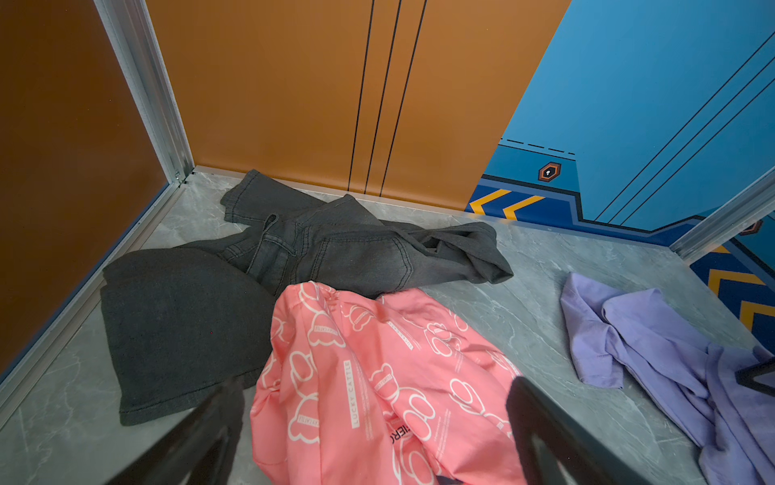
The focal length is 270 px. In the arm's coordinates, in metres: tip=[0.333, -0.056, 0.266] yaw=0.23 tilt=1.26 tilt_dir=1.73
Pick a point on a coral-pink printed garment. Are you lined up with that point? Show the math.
Coral-pink printed garment: at (383, 386)
Where the gripper would land, going straight down: (338, 462)
Offset right in the image ≈ 0.038 m
Offset up in the image ≈ 0.055 m
Image right, in the arm's axes = (cos(yaw), sin(yaw)) = (cos(0.23), sin(0.23)) = (0.974, 0.228)
Image up, in the arm's axes = (-sin(yaw), cos(yaw)) = (-0.228, 0.974)
Move = offset right × image right + offset up × image up = 0.038 × (0.974, 0.228) + 0.055 × (-0.228, 0.974) = (0.024, 0.062) m
Goal = tip + move = (0.333, -0.056) + (0.024, 0.062) = (0.357, 0.006) m
Distance to move = √(0.024² + 0.062²) = 0.066 m
Lined up (within 0.02 m)? 0.066 ≥ 0.02, so no
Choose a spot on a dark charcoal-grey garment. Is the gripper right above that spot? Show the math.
Dark charcoal-grey garment: at (327, 243)
Where the gripper would land, going straight down: (338, 462)
Offset right in the image ≈ -0.033 m
Offset up in the image ≈ 0.250 m
Image right, in the arm's axes = (cos(yaw), sin(yaw)) = (cos(0.23), sin(0.23)) = (0.974, 0.228)
Image up, in the arm's axes = (-sin(yaw), cos(yaw)) = (-0.228, 0.974)
Move = offset right × image right + offset up × image up = -0.033 × (0.974, 0.228) + 0.250 × (-0.228, 0.974) = (-0.089, 0.236) m
Goal = tip + move = (0.333, -0.056) + (-0.089, 0.236) = (0.244, 0.180) m
Distance to move = √((-0.089)² + 0.236²) = 0.252 m
Lined up (within 0.02 m)? 0.252 ≥ 0.02, so no
